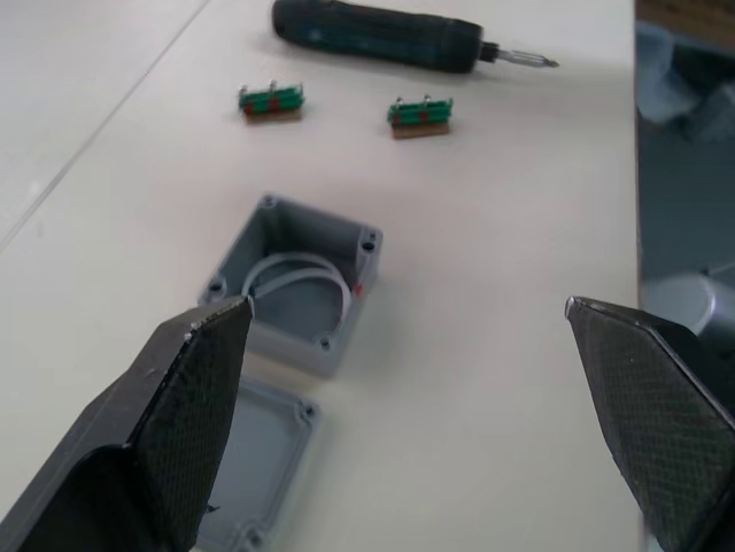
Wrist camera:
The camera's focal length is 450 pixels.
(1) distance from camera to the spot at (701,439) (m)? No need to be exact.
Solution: Maybe 0.06 meters.
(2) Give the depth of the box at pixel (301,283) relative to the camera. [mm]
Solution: About 264 millimeters from the camera.
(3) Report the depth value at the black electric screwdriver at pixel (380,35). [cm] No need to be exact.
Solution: Somewhere near 36 centimeters.
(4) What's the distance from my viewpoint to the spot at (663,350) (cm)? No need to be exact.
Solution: Estimated at 7 centimeters.
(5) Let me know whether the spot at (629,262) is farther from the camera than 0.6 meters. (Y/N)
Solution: N.
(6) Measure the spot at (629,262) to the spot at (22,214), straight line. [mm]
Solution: That's roughly 397 millimeters.
